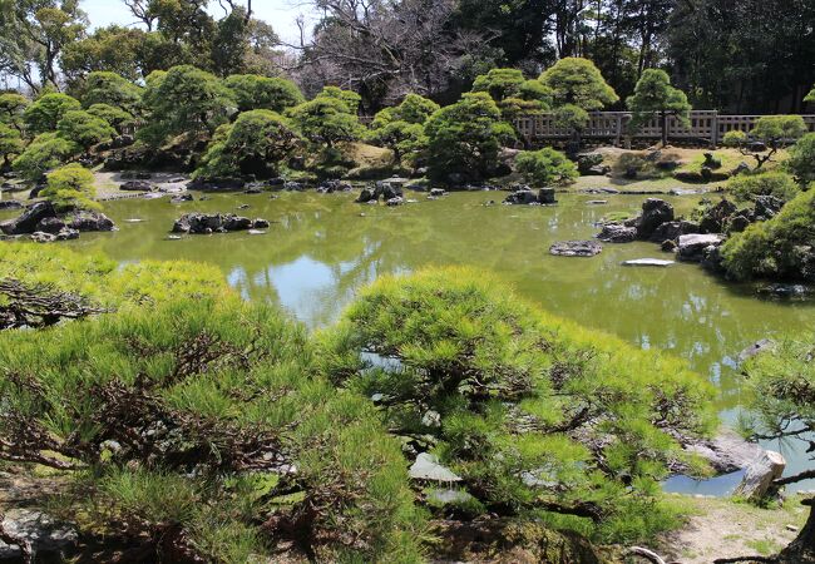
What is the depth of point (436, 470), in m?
3.656
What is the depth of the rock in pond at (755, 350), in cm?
664.6
